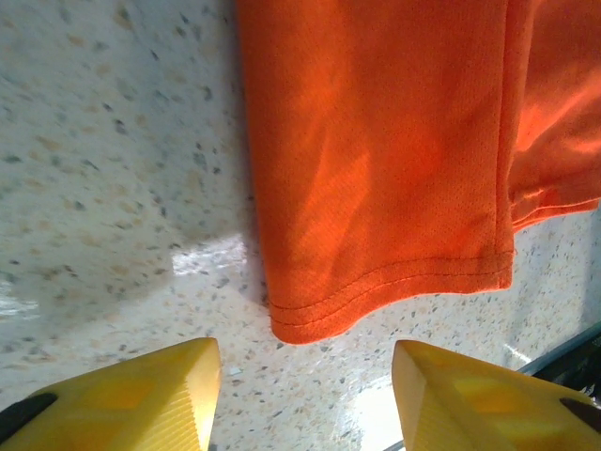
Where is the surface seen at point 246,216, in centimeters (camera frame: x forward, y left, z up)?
(11.7, 1.7, 0.3)

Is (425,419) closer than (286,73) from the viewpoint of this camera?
Yes

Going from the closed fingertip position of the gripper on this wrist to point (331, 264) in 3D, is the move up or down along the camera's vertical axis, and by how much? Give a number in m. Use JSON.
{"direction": "up", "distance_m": 0.021}

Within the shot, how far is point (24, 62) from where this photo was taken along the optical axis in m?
0.08

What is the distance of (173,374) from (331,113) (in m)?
0.08

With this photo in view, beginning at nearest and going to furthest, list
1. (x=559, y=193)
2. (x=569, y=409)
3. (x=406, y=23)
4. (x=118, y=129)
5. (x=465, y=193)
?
(x=569, y=409), (x=118, y=129), (x=406, y=23), (x=465, y=193), (x=559, y=193)

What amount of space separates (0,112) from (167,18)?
0.04 meters

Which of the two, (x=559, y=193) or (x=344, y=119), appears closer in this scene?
(x=344, y=119)

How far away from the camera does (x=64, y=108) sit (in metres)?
0.09

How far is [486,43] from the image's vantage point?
0.382 feet

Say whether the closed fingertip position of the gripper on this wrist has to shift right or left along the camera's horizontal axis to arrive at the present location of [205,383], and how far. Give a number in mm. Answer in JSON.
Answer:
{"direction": "left", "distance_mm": 23}

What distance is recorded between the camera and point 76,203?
3.64 inches

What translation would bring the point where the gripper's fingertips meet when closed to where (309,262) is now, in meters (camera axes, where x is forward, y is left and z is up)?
(0.025, -0.002, 0.022)

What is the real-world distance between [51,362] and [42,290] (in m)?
0.02

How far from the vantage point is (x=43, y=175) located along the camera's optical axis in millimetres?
87

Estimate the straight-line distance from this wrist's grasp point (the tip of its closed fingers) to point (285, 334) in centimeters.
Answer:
3.2

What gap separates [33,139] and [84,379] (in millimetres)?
55

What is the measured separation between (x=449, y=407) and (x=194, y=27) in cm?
10.1

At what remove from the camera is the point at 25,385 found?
0.331 feet

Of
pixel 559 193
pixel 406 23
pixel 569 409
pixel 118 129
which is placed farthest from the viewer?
pixel 559 193

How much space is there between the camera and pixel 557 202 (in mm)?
185

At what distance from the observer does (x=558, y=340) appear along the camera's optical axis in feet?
0.93

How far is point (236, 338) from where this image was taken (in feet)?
0.43

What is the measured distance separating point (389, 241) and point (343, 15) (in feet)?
0.25

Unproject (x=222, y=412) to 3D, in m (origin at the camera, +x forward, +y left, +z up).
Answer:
(0.139, 0.030, -0.072)

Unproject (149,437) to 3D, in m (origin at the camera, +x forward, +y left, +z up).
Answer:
(0.056, 0.023, -0.033)

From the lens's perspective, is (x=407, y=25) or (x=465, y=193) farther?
(x=465, y=193)
